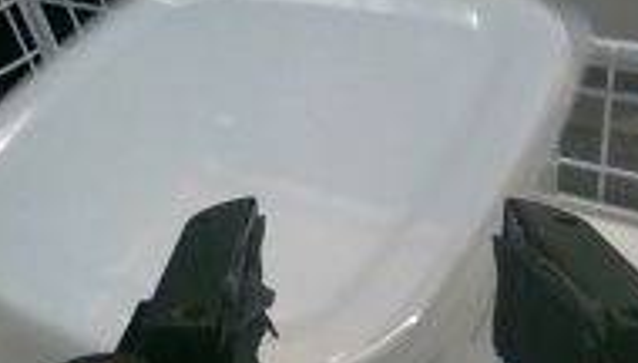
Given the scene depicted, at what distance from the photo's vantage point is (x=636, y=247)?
19.7cm

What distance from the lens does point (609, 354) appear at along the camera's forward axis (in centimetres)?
6.4

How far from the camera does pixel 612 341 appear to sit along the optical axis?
0.064 metres

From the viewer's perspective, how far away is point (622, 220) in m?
0.206
